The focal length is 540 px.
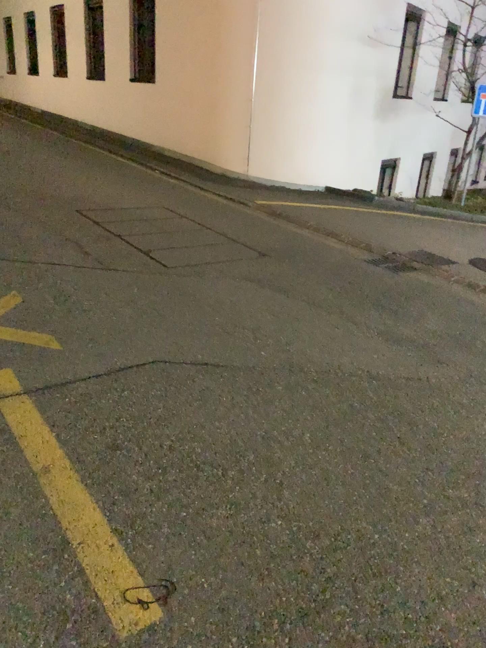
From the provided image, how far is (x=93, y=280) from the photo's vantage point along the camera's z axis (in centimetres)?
430

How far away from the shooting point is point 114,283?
4.30 m

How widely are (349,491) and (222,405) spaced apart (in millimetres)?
828

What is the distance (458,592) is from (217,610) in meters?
0.86

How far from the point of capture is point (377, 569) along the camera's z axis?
194 cm

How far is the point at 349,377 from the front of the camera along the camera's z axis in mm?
3287

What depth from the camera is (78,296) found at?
398 cm

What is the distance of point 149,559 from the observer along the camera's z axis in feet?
6.21

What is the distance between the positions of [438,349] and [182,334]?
180 centimetres

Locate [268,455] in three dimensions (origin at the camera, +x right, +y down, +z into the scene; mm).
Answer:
(122, 645, 2494)

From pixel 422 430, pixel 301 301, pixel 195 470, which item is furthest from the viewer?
pixel 301 301

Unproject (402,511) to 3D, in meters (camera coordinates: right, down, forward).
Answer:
(0.67, 0.81, 2.23)

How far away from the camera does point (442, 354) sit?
3711 millimetres

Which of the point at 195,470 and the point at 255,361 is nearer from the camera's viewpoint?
the point at 195,470

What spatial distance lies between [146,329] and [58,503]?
166 centimetres

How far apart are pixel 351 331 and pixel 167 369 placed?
1495 mm

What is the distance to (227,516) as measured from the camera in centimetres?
211

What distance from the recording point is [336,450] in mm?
2582

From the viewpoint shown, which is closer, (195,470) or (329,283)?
(195,470)

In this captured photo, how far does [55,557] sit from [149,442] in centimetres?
71

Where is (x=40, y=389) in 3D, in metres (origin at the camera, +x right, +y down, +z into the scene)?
(-1.06, 0.38, 2.82)

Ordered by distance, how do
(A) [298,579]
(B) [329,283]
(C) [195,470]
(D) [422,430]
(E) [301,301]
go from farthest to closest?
(B) [329,283] → (E) [301,301] → (D) [422,430] → (C) [195,470] → (A) [298,579]

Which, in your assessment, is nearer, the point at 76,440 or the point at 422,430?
the point at 76,440
